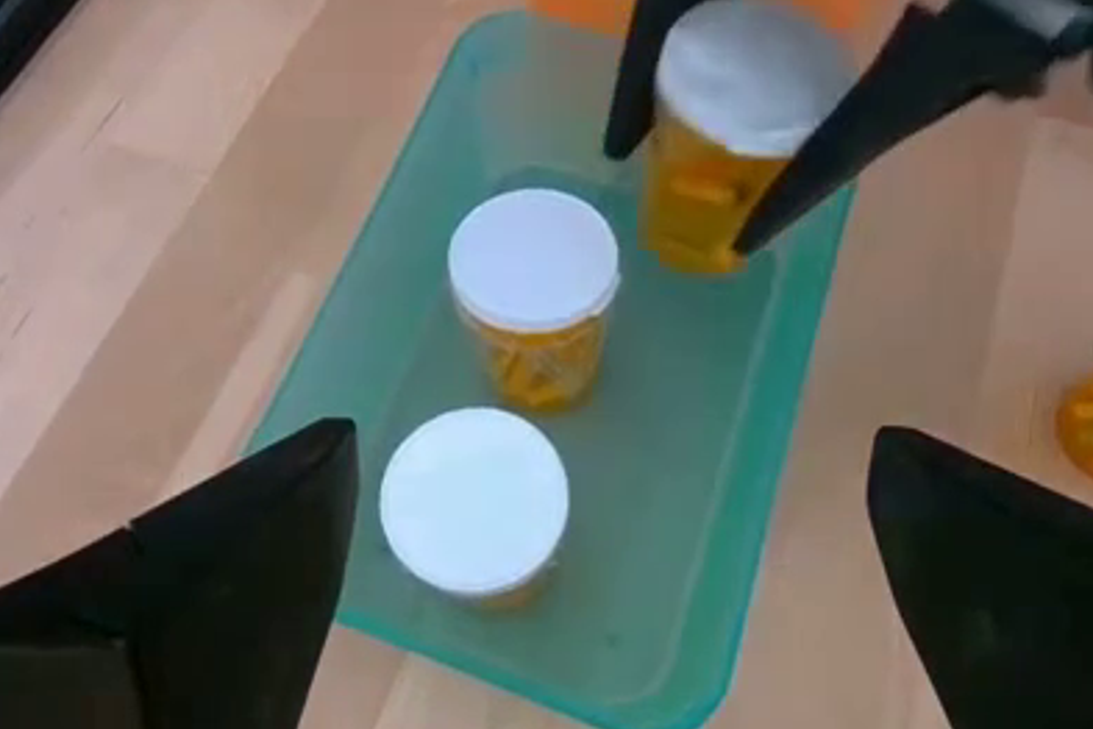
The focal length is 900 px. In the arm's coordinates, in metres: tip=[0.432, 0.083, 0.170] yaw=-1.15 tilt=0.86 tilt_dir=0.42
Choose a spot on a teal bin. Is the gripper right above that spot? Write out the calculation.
Teal bin: at (616, 652)
Going straight down, the gripper lands at: (573, 673)
Gap right in the image ≈ 0.012 m
Gap up in the image ≈ 0.005 m
Image right, in the arm's axes = (cos(yaw), sin(yaw)) = (cos(-1.15), sin(-1.15)) = (0.408, -0.913)
Image up, in the arm's axes = (-sin(yaw), cos(yaw)) = (0.913, 0.408)
Move = gap right × image right + gap up × image up = 0.012 × (0.408, -0.913) + 0.005 × (0.913, 0.408) = (0.009, -0.009) m
Target = tip + move = (0.432, 0.083) + (0.009, -0.009) = (0.441, 0.074) m
Length of the move = √(0.009² + (-0.009)²) = 0.013 m
Lined up (within 0.02 m)? 0.013 < 0.02, so yes
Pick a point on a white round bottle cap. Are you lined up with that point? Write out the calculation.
White round bottle cap: at (474, 496)
Going straight down, the gripper lands at: (573, 673)
Gap right in the image ≈ -0.026 m
Gap up in the image ≈ 0.031 m
Image right, in the arm's axes = (cos(yaw), sin(yaw)) = (cos(-1.15), sin(-1.15)) = (0.408, -0.913)
Image up, in the arm's axes = (-sin(yaw), cos(yaw)) = (0.913, 0.408)
Move = gap right × image right + gap up × image up = -0.026 × (0.408, -0.913) + 0.031 × (0.913, 0.408) = (0.018, 0.036) m
Target = tip + move = (0.432, 0.083) + (0.018, 0.036) = (0.450, 0.119) m
Length of the move = √(0.018² + 0.036²) = 0.040 m
Lined up (within 0.02 m)? 0.040 ≥ 0.02, so no
